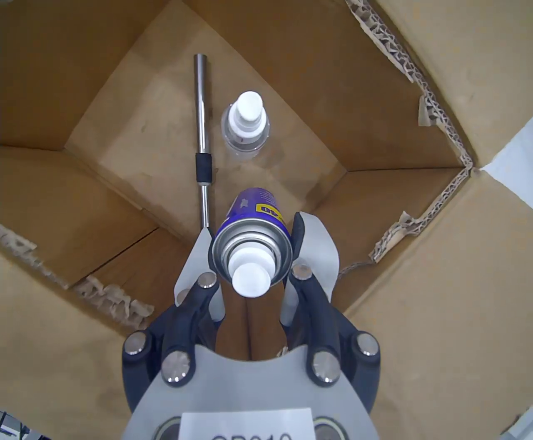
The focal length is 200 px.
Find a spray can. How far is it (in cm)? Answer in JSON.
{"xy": [250, 248], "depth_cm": 8.6}
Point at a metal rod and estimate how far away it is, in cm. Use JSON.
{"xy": [200, 60], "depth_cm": 20.4}
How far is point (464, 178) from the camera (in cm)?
12.3
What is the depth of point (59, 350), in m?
0.117
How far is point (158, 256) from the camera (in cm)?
21.2
